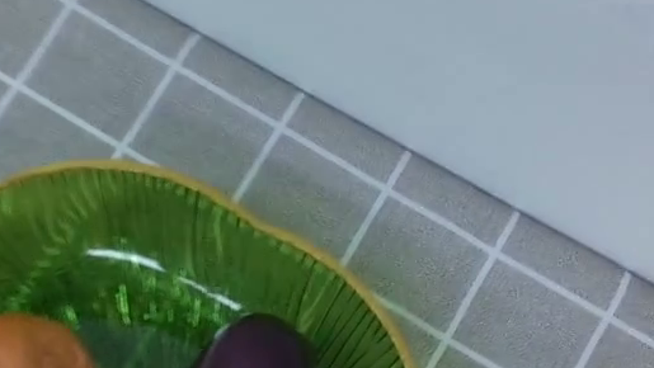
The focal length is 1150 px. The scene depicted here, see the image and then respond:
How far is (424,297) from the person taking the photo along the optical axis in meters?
0.423

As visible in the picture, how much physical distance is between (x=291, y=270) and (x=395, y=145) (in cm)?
7.8

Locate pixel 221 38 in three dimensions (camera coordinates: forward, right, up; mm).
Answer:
(431, -39, 54)

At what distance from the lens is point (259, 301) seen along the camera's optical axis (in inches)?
15.43

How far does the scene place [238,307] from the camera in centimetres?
39.2

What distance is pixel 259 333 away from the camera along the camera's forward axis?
359 mm

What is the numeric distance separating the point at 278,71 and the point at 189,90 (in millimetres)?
34

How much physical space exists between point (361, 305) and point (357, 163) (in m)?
0.069

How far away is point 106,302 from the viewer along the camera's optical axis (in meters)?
0.390

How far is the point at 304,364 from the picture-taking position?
0.360 metres

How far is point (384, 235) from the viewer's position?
0.428 m

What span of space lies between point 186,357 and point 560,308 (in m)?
0.140

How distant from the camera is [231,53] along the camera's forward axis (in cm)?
44.1

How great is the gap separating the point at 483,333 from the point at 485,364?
1.2 cm

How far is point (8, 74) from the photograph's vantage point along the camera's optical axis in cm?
41.7

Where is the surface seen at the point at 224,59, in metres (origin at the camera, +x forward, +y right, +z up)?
(0.440, -0.039, 0.047)

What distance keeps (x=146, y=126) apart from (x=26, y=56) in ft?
0.170

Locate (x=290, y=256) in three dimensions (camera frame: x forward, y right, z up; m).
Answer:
(0.387, -0.012, -0.024)
